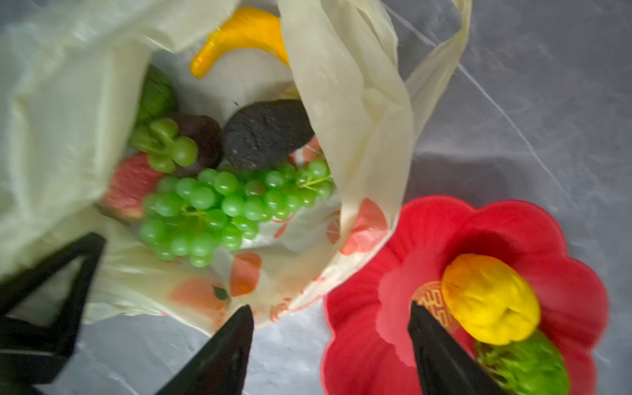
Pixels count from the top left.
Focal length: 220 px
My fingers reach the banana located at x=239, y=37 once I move 7.7 centimetres to the left, 11.3 centimetres up and 17.0 centimetres forward.
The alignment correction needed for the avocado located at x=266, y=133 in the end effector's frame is 5.1 centimetres to the left and 4.5 centimetres up.
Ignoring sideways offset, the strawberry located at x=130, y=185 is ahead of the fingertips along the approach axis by 10.8 centimetres.
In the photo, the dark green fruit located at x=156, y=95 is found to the left of the gripper.
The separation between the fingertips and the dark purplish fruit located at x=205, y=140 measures 16.9 centimetres.
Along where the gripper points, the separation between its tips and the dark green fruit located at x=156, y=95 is 14.0 centimetres.
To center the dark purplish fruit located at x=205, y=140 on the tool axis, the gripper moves 10.5 centimetres to the left and 3.9 centimetres up.
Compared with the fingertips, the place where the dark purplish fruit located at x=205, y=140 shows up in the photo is higher.
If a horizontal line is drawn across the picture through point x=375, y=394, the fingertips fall above it.
